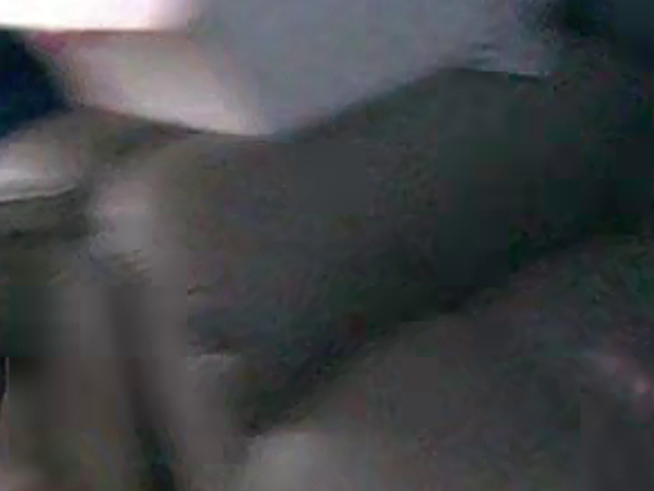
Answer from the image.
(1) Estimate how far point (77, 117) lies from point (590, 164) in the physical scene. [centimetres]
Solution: Estimated: 50.6cm.
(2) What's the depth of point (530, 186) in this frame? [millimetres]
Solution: About 852mm.
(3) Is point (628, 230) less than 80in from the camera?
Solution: Yes.
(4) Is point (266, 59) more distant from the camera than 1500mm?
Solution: No.
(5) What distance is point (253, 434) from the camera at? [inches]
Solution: Maybe 27.4in.
